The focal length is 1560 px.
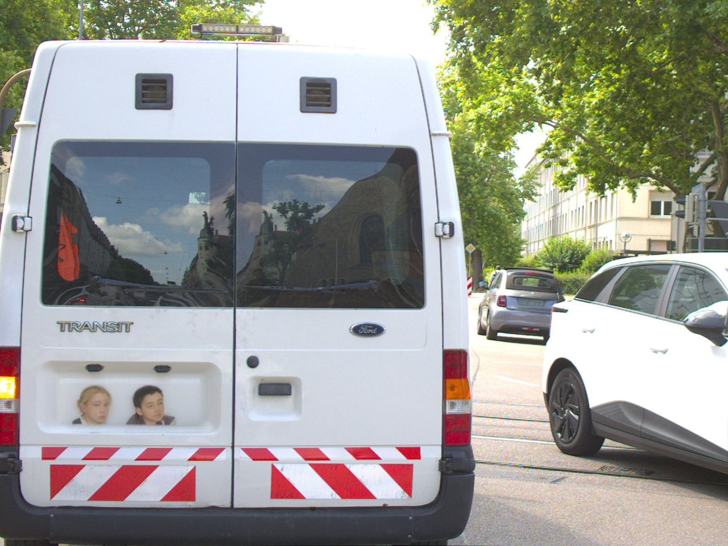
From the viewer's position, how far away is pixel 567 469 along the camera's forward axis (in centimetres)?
1087

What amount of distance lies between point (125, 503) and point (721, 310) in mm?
4901

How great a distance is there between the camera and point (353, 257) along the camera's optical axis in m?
8.57

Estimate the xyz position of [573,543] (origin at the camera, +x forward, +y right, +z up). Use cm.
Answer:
(805, 108, -139)

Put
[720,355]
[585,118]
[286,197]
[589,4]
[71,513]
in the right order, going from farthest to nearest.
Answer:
[585,118] → [589,4] → [720,355] → [286,197] → [71,513]

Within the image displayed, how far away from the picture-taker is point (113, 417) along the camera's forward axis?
19.3ft

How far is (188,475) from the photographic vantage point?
583cm

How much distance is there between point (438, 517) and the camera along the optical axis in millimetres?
5990

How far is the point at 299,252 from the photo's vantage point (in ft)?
27.7

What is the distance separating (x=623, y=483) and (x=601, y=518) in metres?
1.42

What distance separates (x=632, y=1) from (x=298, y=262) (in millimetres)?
27190

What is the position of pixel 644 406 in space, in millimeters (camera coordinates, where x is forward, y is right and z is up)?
(10378, 1869, -886)

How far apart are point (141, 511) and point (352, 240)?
293 centimetres

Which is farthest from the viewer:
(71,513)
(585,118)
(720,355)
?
(585,118)

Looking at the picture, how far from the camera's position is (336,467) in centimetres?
590

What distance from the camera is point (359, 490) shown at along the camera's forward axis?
5.90m

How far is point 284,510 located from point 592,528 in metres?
3.03

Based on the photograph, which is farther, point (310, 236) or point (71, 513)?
point (310, 236)

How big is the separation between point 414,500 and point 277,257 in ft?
9.21

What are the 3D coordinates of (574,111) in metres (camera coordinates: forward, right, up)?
(49.68, 6.72, 5.12)

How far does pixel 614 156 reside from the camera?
58.3 m

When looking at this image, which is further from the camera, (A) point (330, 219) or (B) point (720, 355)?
(B) point (720, 355)

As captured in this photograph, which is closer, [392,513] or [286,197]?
[392,513]
